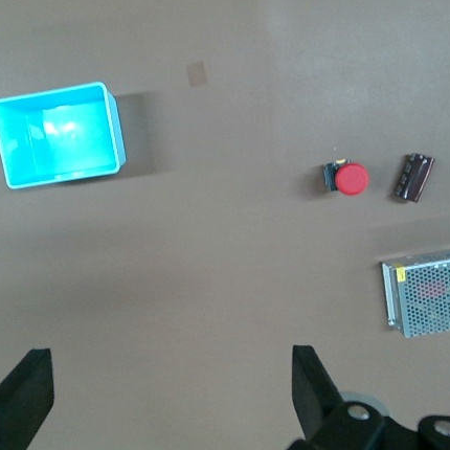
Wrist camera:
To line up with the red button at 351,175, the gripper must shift right.
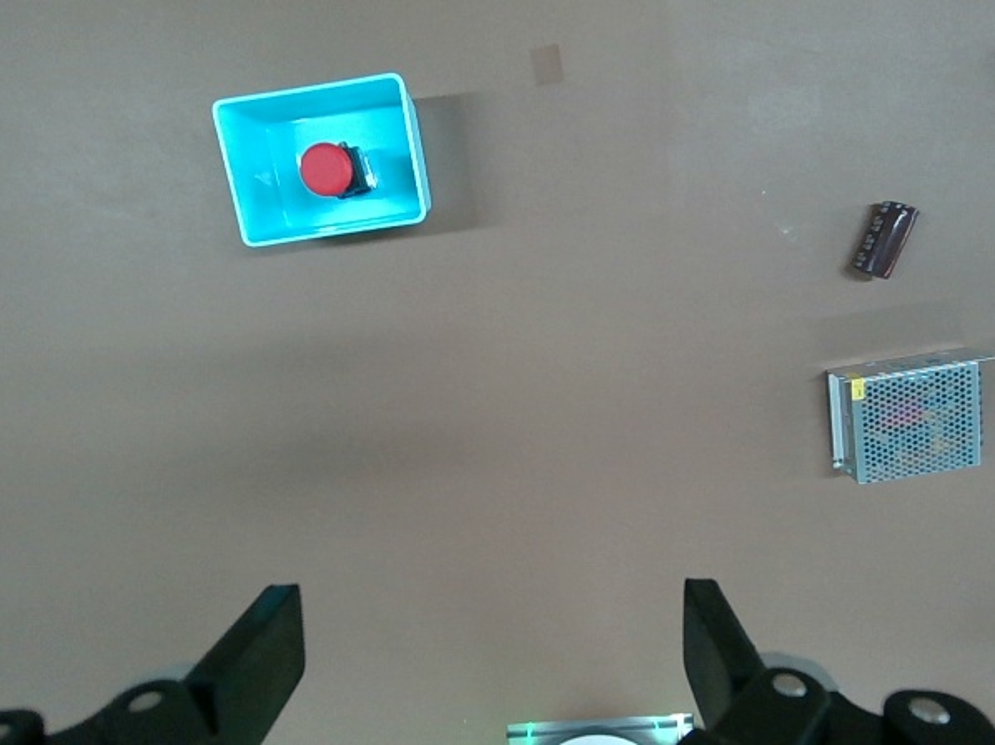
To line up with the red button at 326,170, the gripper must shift left.
